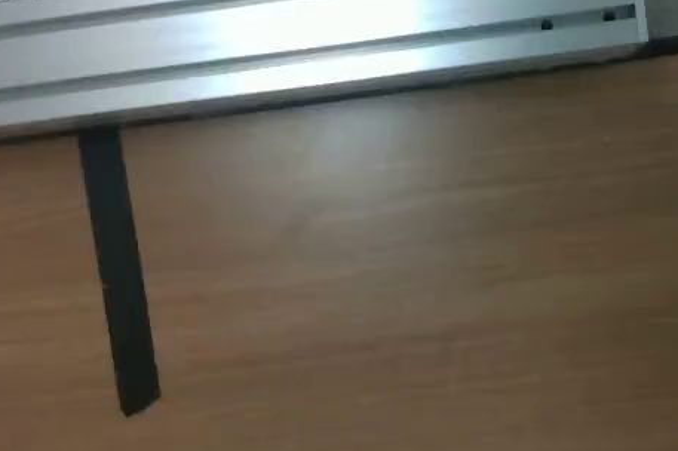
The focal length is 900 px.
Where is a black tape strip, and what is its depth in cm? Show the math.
Position in the image: (117, 266)
Opposite edges: (97, 126), (142, 409)
Apparent size = √((142 − 97)² + (409 − 126)²) = 287 px
Actual size ≈ 15.9 cm
Depth = focal length × actual size / apparent size = 900 × 15.9 / 287 = 49.9 cm
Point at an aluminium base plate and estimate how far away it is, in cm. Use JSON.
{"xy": [312, 15], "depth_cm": 46.0}
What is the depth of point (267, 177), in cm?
49.9
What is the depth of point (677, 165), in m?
0.488
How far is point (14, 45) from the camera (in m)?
0.467
